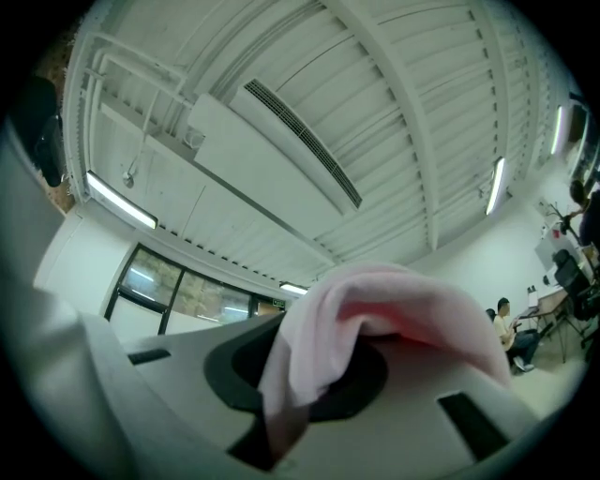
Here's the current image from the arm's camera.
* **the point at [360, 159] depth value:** 1287 millimetres
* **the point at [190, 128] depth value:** 931 millimetres
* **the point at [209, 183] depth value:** 1209 millimetres
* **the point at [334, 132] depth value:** 1098 millimetres
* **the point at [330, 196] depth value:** 1299 millimetres
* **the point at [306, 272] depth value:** 3018 millimetres
